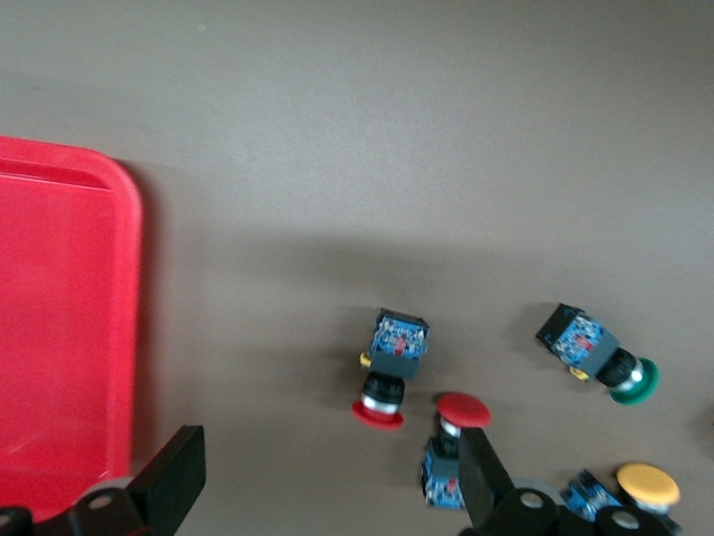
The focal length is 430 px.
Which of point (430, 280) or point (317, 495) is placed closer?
point (430, 280)

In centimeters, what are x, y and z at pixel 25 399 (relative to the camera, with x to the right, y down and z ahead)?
(-24.8, 9.3, 31.7)

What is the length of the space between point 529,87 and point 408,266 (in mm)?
149

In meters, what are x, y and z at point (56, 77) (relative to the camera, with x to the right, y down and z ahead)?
(-0.202, -0.130, 0.285)

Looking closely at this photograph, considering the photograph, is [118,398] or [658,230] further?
[658,230]

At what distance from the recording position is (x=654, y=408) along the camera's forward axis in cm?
34.1

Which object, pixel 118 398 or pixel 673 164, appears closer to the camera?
pixel 118 398

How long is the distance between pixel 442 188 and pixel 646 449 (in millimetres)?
269

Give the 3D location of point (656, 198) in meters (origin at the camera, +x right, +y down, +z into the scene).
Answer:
(0.217, -0.055, 0.314)

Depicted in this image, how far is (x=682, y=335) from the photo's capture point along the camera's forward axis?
13.06 inches

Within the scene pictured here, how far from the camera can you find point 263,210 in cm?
30.4

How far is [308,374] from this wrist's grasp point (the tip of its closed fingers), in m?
0.16

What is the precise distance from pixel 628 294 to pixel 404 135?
0.21 m

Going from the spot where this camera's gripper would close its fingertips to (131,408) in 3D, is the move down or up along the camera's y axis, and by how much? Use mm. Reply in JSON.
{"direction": "down", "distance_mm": 29}

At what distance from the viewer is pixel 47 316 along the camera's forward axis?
308 mm

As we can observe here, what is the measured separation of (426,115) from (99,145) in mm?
225

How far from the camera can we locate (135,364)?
0.32 metres

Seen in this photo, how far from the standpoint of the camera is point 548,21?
29.1 cm

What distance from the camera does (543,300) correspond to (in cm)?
32.4

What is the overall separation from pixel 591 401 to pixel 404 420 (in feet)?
0.49

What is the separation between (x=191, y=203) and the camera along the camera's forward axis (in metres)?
0.30

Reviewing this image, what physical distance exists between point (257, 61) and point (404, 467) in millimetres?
318

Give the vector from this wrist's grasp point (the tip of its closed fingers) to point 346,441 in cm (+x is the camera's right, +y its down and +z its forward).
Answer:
(-0.1, 6.9, 17.1)

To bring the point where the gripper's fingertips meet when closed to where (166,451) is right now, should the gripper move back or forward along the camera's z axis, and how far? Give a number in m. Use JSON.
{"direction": "back", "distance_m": 0.035}

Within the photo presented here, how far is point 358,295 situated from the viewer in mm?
317
